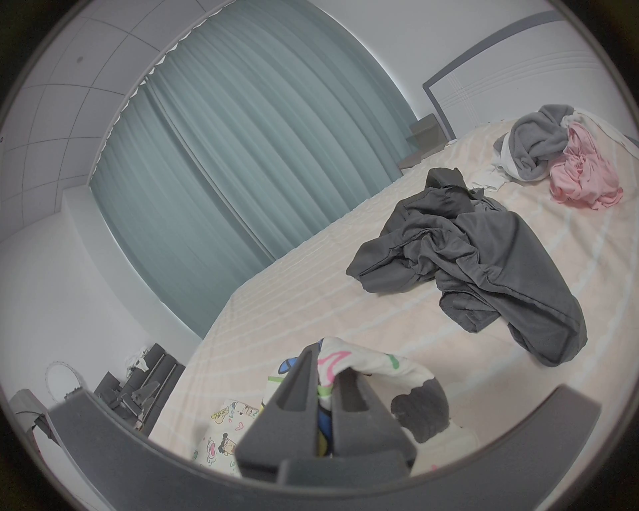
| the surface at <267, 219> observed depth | 1350 mm |
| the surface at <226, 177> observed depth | 1213 mm |
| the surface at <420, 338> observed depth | 201 mm |
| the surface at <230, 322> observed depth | 740 mm |
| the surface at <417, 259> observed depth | 244 mm |
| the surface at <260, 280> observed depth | 1024 mm |
